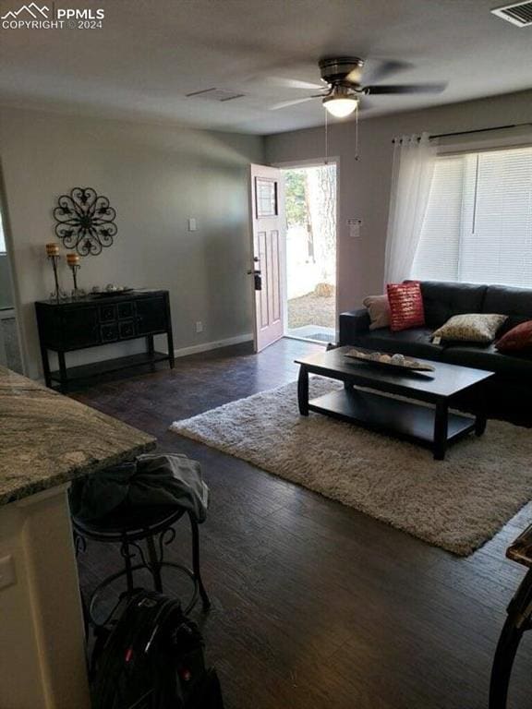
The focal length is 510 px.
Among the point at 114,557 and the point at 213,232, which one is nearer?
the point at 114,557

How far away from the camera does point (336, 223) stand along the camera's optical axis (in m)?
5.74

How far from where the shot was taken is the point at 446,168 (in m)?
4.85

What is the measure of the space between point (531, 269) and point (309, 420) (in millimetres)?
2429

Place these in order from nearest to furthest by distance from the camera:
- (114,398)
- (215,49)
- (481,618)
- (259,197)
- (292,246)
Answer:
(481,618) < (215,49) < (114,398) < (259,197) < (292,246)

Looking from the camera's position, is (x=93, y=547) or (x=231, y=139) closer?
(x=93, y=547)

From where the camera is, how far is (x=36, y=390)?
183 cm

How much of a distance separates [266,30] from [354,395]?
2.47 meters

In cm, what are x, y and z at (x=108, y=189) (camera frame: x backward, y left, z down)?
(-494, 151, -158)

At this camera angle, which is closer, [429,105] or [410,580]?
[410,580]

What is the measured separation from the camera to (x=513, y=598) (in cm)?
129

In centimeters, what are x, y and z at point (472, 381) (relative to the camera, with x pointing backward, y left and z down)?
(-320, -128, 17)

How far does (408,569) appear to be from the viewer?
2.20 metres

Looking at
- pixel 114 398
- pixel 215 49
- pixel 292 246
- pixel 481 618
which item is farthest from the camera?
pixel 292 246

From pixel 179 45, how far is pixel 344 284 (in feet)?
11.2

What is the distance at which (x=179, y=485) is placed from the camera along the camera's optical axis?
169 centimetres

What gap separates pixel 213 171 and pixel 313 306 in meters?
3.28

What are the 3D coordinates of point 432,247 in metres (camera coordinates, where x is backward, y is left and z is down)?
(-5.09, -1.65, -1.06)

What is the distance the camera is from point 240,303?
6434 millimetres

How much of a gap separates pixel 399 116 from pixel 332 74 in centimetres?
210

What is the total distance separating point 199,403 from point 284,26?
2.72 m

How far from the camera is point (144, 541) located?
2.54 m

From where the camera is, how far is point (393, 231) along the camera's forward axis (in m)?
5.14
